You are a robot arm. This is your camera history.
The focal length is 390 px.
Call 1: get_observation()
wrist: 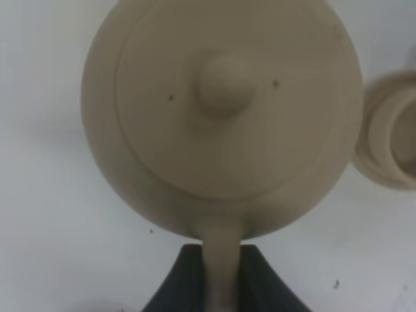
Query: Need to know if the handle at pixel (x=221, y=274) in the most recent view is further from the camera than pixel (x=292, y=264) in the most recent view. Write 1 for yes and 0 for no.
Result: 0
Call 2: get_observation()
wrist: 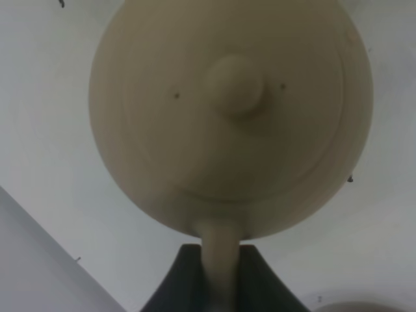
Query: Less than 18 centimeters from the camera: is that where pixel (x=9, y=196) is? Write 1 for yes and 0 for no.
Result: 0
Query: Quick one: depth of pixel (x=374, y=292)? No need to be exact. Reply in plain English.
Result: The image puts pixel (x=374, y=292) at a depth of 24 centimeters.
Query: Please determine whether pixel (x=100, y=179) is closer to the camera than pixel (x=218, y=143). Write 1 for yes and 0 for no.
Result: 0
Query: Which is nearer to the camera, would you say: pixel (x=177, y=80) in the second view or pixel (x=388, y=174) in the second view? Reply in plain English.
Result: Comparing pixel (x=177, y=80) in the second view with pixel (x=388, y=174) in the second view, the nearer to the camera is pixel (x=177, y=80) in the second view.
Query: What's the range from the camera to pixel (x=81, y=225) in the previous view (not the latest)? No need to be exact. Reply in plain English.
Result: From the look of it, pixel (x=81, y=225) in the previous view (not the latest) is 29 centimeters from the camera.
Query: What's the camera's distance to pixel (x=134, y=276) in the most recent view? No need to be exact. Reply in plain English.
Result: The distance from the camera to pixel (x=134, y=276) in the most recent view is 32 centimeters.
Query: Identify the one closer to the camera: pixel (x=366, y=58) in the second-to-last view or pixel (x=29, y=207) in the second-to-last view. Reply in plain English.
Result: Of the two, pixel (x=366, y=58) in the second-to-last view and pixel (x=29, y=207) in the second-to-last view, the one nearest the camera is pixel (x=366, y=58) in the second-to-last view.
